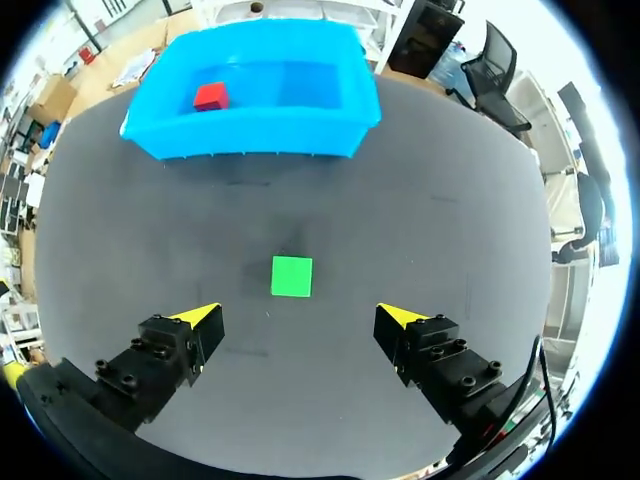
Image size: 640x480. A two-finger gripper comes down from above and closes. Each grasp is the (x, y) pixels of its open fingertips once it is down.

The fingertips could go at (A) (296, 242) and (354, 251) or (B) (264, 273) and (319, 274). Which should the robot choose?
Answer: B

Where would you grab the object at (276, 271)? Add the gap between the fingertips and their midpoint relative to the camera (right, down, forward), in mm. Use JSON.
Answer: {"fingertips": [[261, 274], [322, 276]], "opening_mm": 50, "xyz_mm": [-13, 34, 171]}

